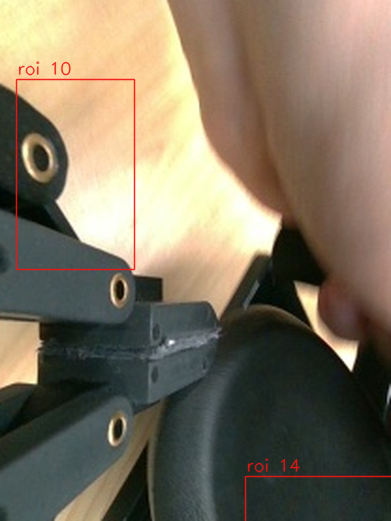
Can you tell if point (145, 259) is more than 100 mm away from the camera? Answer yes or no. Yes.
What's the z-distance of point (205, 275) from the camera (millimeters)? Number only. 247
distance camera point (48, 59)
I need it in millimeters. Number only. 167
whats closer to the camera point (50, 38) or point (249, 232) point (50, 38)
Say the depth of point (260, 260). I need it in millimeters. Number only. 280
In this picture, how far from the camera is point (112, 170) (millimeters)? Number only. 192
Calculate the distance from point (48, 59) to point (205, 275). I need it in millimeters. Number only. 134
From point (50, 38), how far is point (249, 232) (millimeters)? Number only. 158
